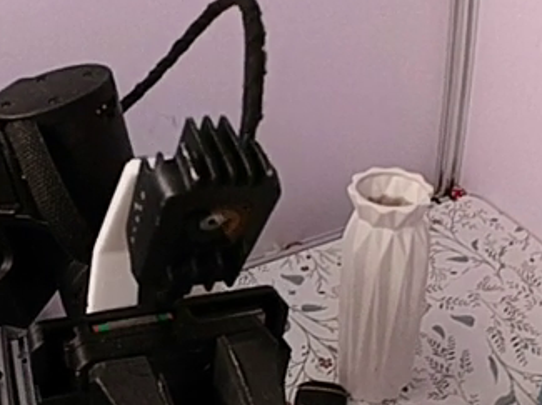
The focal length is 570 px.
Suppose the lens faces north horizontally: is the white vase more to the west or east of the image centre?
=> East
If the robot turns its camera a little to the right, does the white vase move toward the middle of the view?
=> Yes
